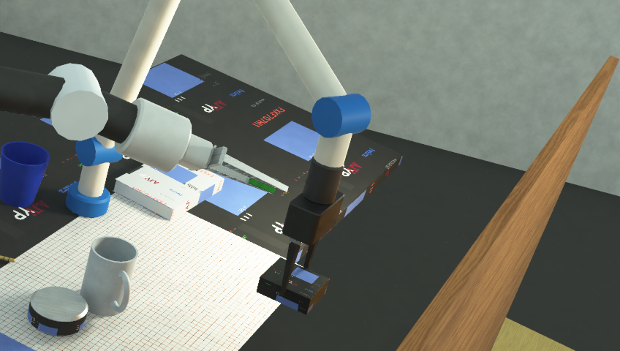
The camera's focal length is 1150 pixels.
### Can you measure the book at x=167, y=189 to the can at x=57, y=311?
The actual distance between the book at x=167, y=189 and the can at x=57, y=311 is close to 48 cm.

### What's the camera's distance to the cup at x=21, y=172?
From the viewpoint of this photo, the cup at x=21, y=172 is 192 cm away.

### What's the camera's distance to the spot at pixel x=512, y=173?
The z-distance from the camera to the spot at pixel x=512, y=173 is 514 cm.

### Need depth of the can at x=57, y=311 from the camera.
Along the camera's viewing axis, the can at x=57, y=311 is 168 cm out.

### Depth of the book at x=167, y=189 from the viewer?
The distance between the lens and the book at x=167, y=189 is 211 cm.

